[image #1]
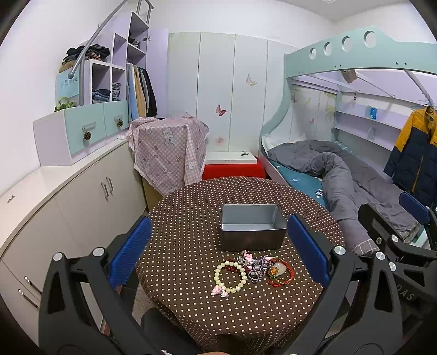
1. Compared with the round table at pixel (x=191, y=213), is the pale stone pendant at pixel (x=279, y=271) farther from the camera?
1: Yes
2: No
2
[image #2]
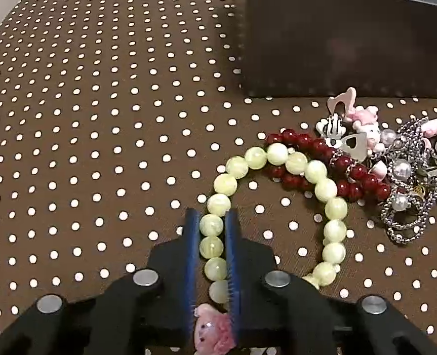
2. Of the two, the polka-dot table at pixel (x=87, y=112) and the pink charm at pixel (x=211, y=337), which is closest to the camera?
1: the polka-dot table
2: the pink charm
2
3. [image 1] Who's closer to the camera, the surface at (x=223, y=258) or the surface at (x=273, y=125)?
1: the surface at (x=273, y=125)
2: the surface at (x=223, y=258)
2
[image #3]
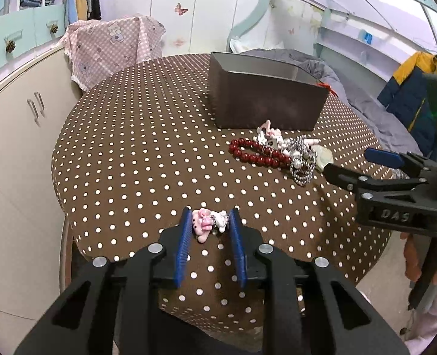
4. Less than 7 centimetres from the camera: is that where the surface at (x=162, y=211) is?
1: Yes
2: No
2
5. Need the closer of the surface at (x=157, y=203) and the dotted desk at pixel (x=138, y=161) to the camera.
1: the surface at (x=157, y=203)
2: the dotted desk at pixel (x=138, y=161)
1
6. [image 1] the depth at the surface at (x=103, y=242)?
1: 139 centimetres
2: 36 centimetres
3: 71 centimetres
3
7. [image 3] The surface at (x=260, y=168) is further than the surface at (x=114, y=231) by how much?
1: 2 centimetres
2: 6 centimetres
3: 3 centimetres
2
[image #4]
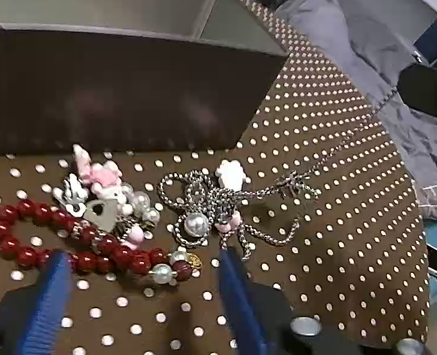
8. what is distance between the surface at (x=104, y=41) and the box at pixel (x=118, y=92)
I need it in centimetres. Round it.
3 centimetres.
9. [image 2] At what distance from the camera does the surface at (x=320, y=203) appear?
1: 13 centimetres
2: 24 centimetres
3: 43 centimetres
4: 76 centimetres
1
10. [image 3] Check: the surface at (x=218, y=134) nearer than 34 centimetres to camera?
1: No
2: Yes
2
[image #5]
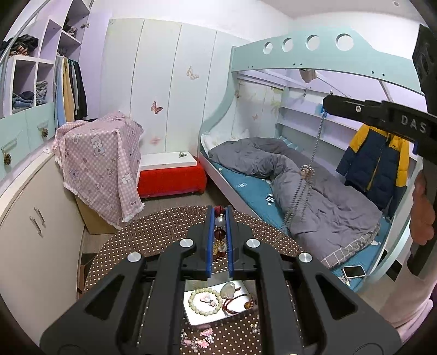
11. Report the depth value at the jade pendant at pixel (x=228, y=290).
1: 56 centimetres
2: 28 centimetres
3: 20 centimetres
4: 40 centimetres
2
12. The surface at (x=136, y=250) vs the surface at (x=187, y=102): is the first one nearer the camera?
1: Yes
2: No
1
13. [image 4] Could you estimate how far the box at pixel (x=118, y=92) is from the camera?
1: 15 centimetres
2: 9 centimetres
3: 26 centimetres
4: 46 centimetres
1
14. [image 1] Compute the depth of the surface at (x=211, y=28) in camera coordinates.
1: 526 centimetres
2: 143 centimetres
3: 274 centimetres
2
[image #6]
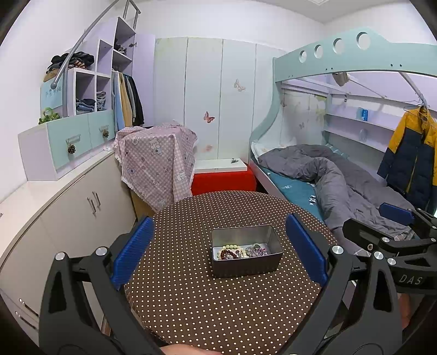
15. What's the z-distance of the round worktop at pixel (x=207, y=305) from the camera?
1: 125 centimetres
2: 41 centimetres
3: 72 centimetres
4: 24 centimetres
4
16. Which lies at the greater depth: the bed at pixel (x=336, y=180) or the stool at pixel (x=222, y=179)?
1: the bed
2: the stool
2
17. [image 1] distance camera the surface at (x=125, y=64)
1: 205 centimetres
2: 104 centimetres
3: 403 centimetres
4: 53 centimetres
2
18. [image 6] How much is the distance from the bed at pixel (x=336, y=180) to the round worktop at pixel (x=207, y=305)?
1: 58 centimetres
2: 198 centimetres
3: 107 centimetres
3
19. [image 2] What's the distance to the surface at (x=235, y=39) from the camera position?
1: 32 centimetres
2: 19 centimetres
2
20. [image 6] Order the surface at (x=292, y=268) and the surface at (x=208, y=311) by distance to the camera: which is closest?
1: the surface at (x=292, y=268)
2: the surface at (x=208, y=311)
2
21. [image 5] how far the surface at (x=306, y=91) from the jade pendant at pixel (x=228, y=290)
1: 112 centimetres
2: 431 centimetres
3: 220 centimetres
3
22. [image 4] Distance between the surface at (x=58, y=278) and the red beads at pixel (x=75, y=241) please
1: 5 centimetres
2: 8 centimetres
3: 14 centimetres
1
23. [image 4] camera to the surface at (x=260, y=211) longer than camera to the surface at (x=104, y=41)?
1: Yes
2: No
1
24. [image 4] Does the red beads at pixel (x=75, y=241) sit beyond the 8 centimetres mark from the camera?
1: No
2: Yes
2
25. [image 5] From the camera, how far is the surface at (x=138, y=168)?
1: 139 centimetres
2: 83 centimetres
1
